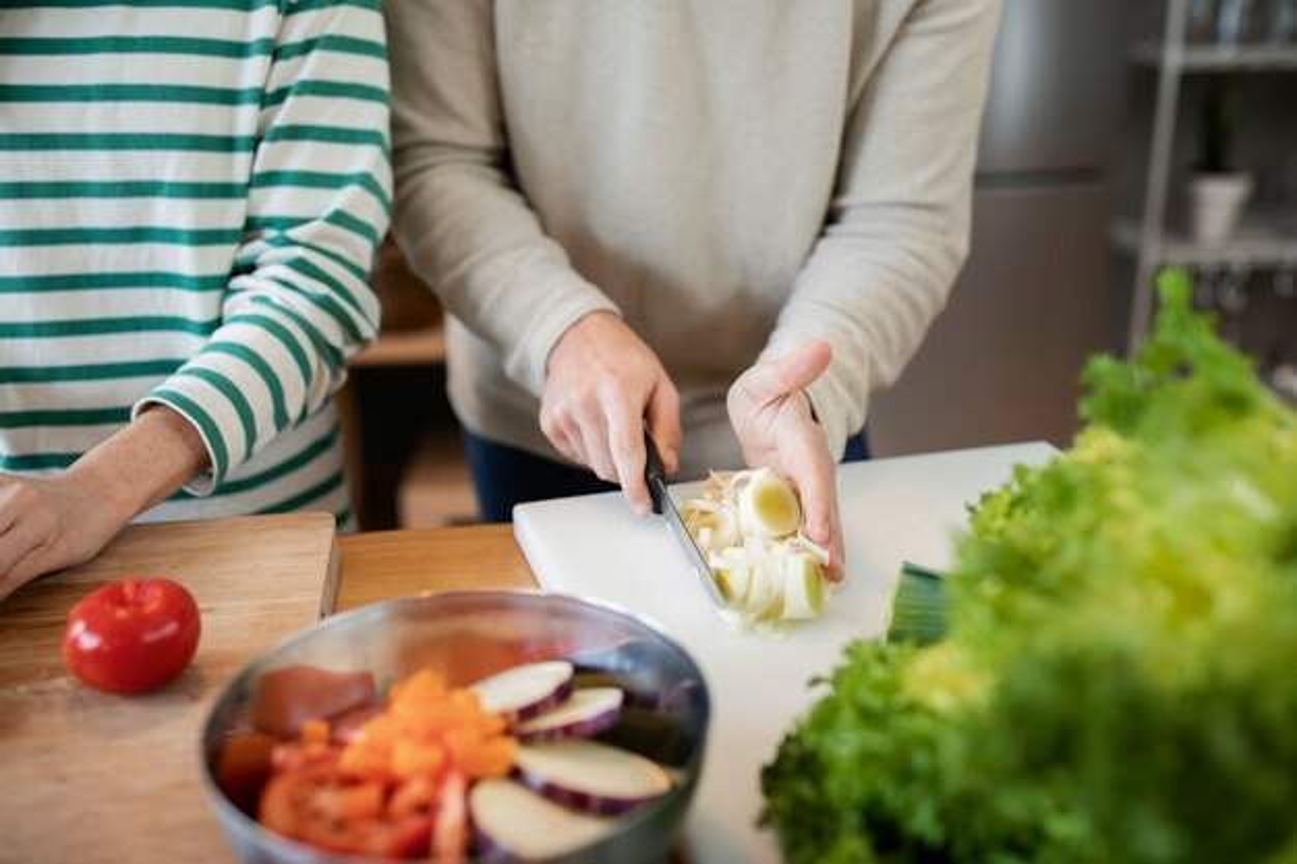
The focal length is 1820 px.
Depth estimate for the chopped onion pile, please. No need to be exact. Say it as you would aloud.
one hundred twelve centimetres
Assess if the kitchen knife at (x=678, y=523) is at a larger distance from the camera than the dark blue jeans. (yes/no)
no
which is deeper the surface at (x=856, y=560) or the surface at (x=463, y=199)
the surface at (x=463, y=199)
The surface at (x=589, y=643) closer than 70 centimetres to the lens? (yes/no)
no
Is it more than 60 centimetres from the camera to the surface at (x=1150, y=369)? (yes/no)
yes
Distance from the surface at (x=589, y=643) to the dark blue jeans at (x=548, y=475)? No need to be exact. Say it as you would aloud.
fifty-four centimetres
